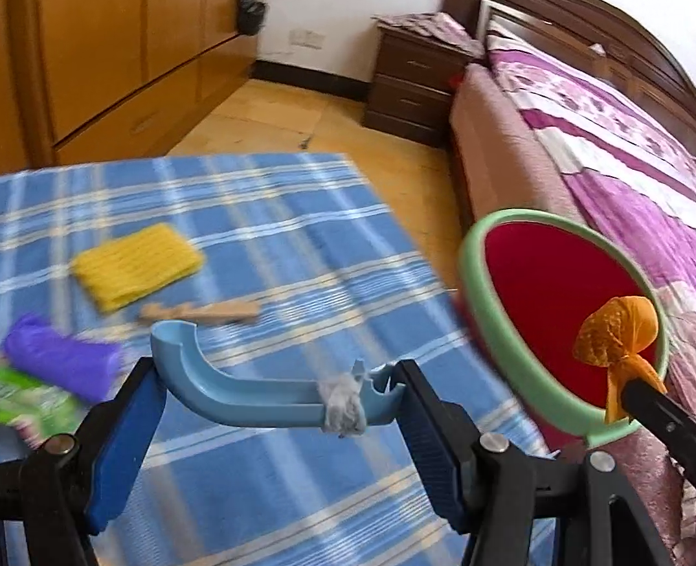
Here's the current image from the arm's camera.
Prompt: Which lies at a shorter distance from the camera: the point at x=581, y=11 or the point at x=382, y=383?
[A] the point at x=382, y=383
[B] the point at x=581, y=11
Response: A

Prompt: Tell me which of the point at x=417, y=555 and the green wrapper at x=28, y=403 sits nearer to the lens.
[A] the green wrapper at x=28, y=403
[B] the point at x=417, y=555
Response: A

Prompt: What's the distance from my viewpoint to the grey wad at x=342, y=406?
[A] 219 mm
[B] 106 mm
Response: B

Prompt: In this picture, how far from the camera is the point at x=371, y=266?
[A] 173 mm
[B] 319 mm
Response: B

